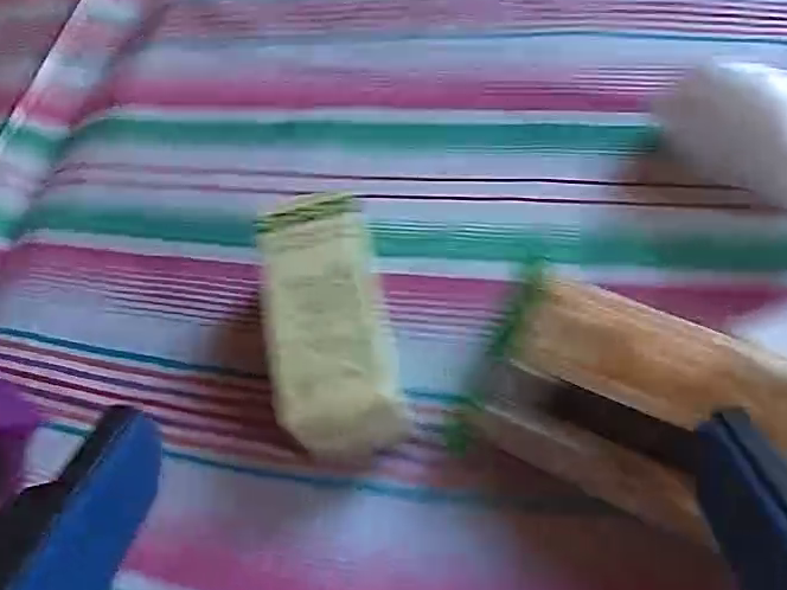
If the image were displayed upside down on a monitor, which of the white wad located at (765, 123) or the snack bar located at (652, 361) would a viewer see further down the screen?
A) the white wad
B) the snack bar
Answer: A)
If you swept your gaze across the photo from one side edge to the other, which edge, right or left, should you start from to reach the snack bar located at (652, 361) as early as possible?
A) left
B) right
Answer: B)
